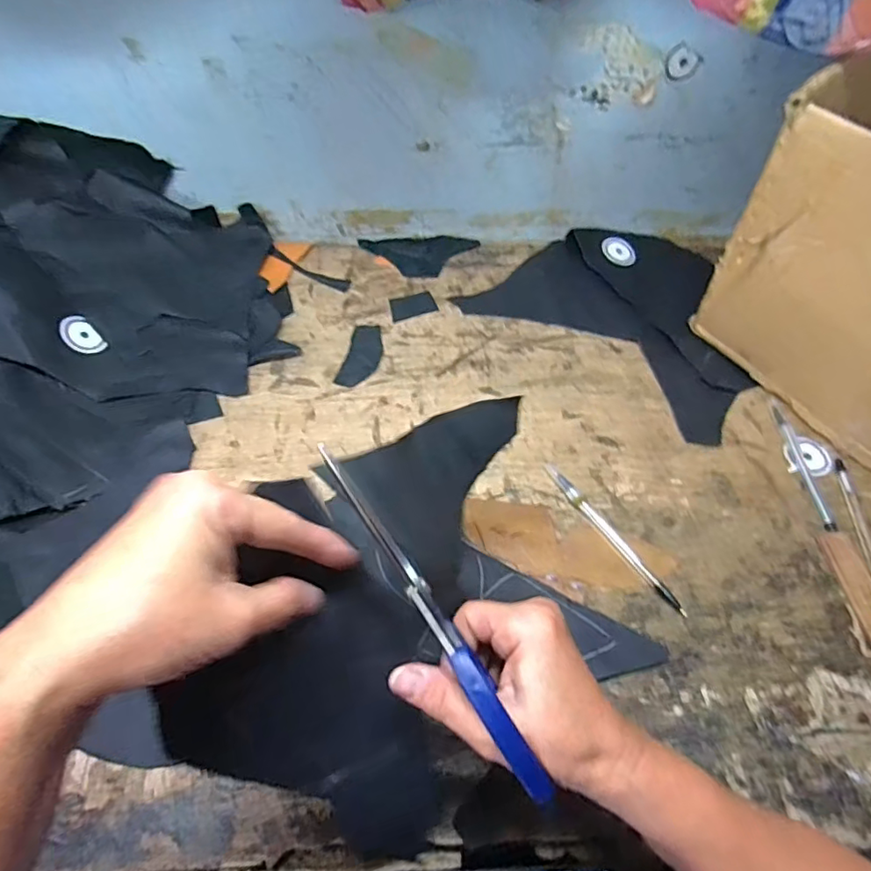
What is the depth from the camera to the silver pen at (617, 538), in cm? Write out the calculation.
Edges: (546, 467), (686, 616)
Physical size across the view ≈ 16.5 cm
Size in pixels = √((686 − 546)² + (616 − 467)²) = 204 px
Focal length ≈ 570 px
Depth = focal length × physical size / size in pixels = 570 × 16.5 / 204 = 46.1 cm
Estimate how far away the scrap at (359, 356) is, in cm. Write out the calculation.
Edges: (375, 325), (350, 387)
Physical size across the view ≈ 6.9 cm
Size in pixels = √((375 − 350)² + (387 − 325)²) = 67 px
Depth = focal length × physical size / size in pixels = 570 × 6.9 / 67 = 58.7 cm
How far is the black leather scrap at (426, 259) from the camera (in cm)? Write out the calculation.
Edges: (361, 248), (480, 243)
Physical size across the view ≈ 14.2 cm
Size in pixels = √((480 − 361)² + (248 − 243)²) = 119 px
Depth = focal length × physical size / size in pixels = 570 × 14.2 / 119 = 68.0 cm
